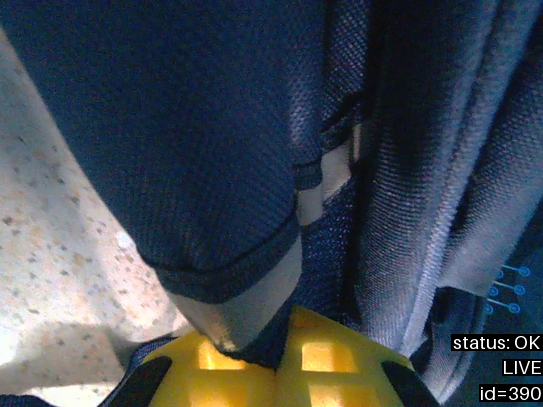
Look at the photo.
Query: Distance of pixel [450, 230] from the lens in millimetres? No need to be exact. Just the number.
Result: 76
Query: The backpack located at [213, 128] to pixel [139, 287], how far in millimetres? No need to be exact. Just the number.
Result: 118
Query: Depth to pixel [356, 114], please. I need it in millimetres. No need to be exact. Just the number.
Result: 66
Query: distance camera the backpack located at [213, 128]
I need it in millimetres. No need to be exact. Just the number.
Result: 45
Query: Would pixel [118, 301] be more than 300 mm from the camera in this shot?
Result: No
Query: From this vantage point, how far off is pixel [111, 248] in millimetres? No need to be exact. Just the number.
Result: 129
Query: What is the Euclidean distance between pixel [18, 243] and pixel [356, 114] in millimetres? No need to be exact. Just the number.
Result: 110
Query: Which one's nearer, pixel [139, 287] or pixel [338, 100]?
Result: pixel [338, 100]
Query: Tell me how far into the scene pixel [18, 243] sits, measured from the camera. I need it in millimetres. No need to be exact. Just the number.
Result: 105
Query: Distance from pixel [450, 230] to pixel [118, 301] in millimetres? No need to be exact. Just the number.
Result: 125
